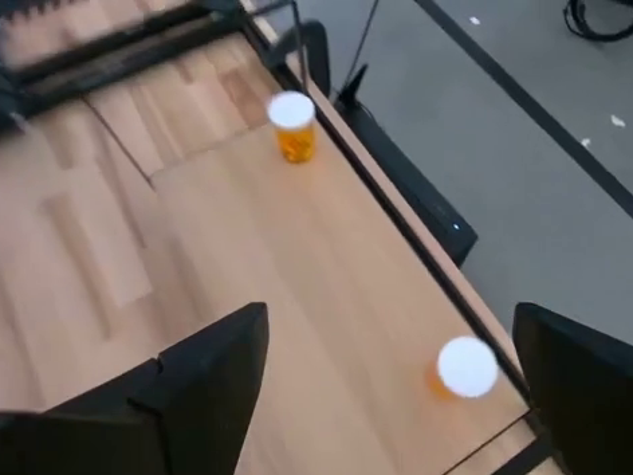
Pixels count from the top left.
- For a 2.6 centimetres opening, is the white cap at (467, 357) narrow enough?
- No.
